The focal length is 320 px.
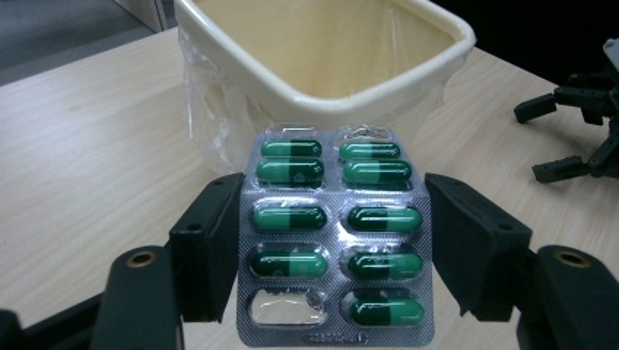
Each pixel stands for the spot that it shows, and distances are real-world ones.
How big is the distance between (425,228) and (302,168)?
0.038 m

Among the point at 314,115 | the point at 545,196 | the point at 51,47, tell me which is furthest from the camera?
the point at 51,47

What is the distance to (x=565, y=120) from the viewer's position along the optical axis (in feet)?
1.332

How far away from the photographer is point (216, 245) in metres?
0.071

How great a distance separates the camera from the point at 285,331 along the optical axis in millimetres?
78

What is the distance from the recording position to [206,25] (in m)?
0.179

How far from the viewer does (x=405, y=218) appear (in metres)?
0.084

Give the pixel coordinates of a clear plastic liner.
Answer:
(208, 124)

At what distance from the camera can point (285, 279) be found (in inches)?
3.17

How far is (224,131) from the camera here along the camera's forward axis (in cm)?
22.4

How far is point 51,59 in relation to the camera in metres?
1.414

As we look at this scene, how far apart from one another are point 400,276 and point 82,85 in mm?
421

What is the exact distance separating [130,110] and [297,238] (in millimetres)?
336

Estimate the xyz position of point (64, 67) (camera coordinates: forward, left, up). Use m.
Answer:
(0.378, 0.295, 0.130)

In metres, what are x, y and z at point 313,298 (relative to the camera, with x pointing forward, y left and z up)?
(0.080, -0.001, -0.031)

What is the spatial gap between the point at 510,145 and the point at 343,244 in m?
0.367

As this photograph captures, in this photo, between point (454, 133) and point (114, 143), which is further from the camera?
point (454, 133)

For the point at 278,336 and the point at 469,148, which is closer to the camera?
the point at 278,336
